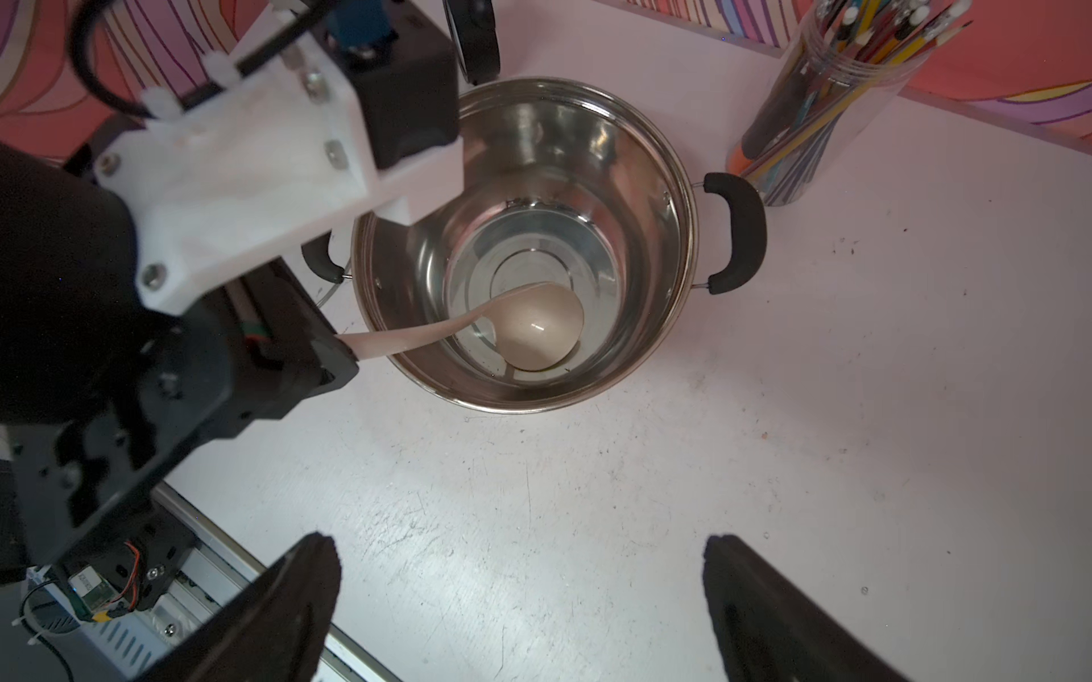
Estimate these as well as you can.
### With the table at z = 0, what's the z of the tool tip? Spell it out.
twenty-seven centimetres

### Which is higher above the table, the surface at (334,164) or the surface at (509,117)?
the surface at (334,164)

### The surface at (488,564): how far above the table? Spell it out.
zero centimetres

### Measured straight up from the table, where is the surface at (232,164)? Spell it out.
thirty-one centimetres

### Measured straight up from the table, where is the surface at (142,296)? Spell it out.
thirty-one centimetres

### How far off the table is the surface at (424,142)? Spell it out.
twenty-nine centimetres

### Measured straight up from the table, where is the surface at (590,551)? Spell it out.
zero centimetres

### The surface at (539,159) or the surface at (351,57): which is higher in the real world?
the surface at (351,57)

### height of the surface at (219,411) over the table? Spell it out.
thirty centimetres

